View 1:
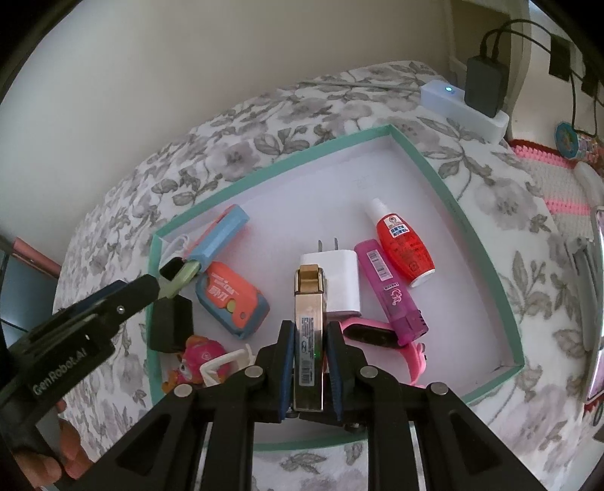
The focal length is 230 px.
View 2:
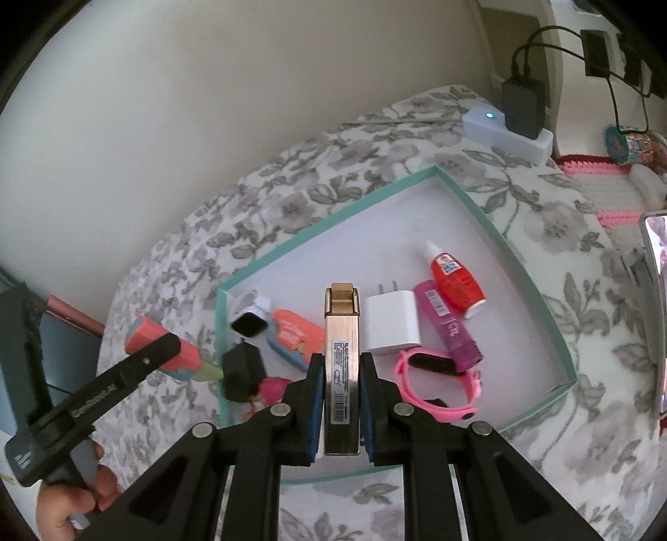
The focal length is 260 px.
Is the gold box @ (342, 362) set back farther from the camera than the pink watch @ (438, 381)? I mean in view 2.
no
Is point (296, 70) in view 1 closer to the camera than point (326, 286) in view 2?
no
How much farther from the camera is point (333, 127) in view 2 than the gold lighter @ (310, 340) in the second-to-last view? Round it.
0.30 m
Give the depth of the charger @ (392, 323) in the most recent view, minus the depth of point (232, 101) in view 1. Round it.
-0.20 m
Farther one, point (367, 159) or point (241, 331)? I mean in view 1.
point (367, 159)
